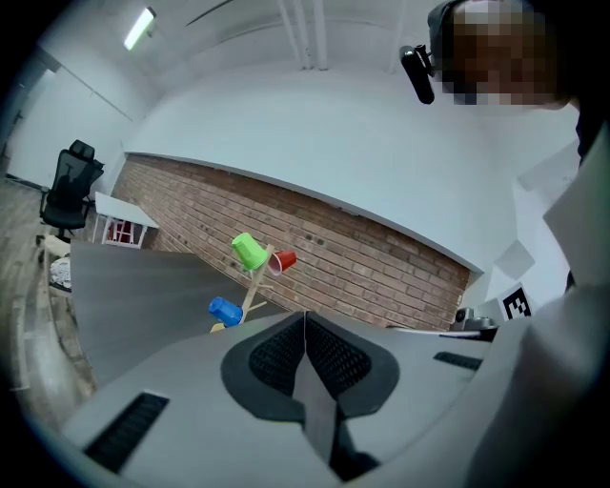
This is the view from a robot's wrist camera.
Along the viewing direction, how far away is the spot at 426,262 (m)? 0.729 m.
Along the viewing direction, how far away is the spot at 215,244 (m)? 0.943 m.
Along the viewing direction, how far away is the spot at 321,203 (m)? 0.871 m.
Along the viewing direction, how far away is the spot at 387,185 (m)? 0.683 m.
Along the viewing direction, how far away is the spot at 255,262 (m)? 0.349 m.
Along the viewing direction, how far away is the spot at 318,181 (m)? 0.745 m.
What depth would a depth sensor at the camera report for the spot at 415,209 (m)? 0.645 m.
